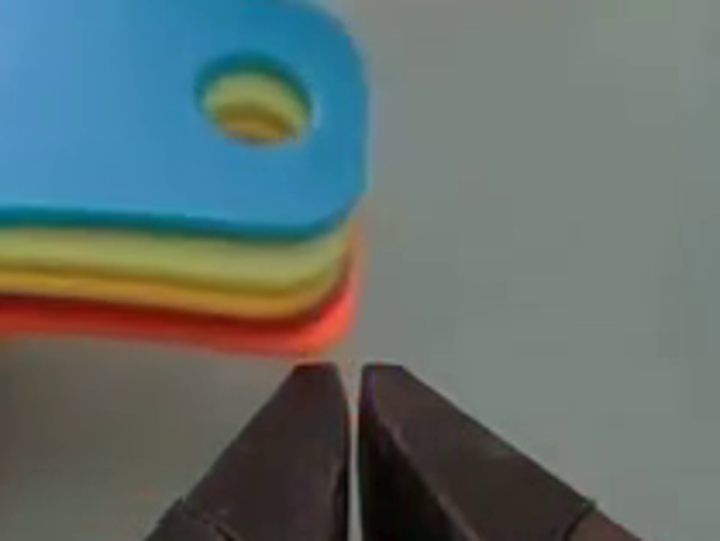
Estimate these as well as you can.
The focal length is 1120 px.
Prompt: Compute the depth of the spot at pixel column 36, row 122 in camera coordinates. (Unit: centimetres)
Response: About 10.5 centimetres.

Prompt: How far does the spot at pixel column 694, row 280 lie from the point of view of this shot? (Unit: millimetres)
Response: About 157 millimetres.

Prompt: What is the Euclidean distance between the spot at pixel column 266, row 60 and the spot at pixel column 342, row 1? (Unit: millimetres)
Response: About 76 millimetres.

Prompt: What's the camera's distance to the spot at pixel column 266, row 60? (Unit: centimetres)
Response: About 11.4 centimetres.

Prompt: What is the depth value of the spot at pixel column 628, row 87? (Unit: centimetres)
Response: About 17.2 centimetres.

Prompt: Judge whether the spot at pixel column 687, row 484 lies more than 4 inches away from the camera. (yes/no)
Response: Yes.

